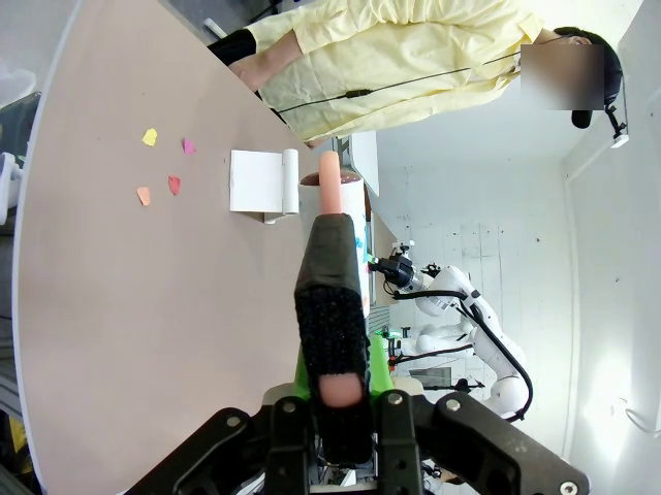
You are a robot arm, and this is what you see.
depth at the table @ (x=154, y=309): 0.400 meters.
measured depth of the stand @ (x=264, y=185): 0.591 meters.
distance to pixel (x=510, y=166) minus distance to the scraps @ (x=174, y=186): 3.201 meters.
